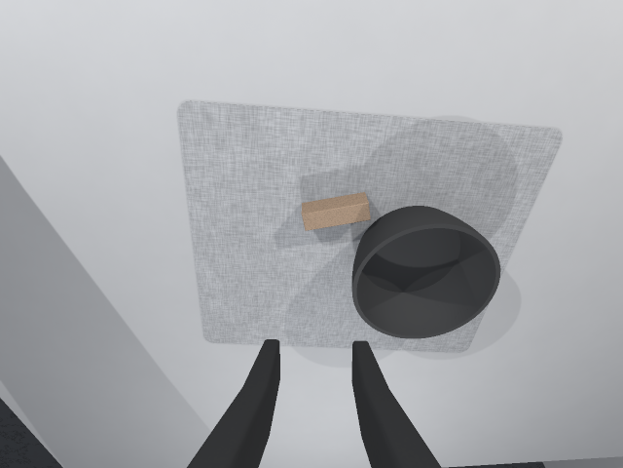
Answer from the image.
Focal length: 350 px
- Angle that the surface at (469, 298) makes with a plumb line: 8°
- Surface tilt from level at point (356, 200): 88°
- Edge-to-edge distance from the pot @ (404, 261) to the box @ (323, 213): 1.2 centimetres
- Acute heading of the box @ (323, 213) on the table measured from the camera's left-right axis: 10°
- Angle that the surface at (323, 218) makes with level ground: 0°
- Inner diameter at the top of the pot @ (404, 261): 15.1 centimetres
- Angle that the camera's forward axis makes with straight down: 31°
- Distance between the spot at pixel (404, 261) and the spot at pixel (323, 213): 13.9 centimetres
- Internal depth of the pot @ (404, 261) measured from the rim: 6.5 centimetres
